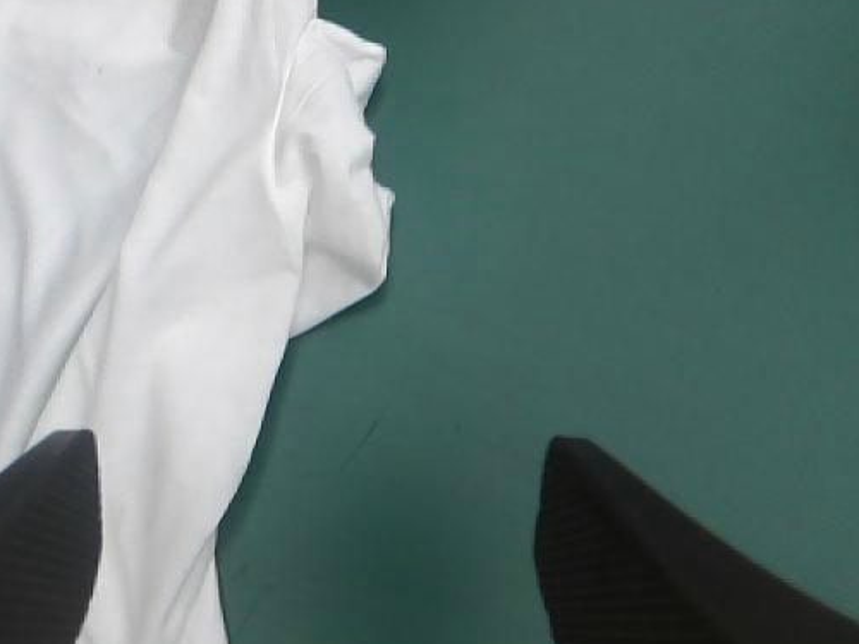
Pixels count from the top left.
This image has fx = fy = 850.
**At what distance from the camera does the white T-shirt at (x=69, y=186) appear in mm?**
Approx. 411 mm.

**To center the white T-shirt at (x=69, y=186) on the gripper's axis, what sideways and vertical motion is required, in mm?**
Left: 119 mm and down: 34 mm.

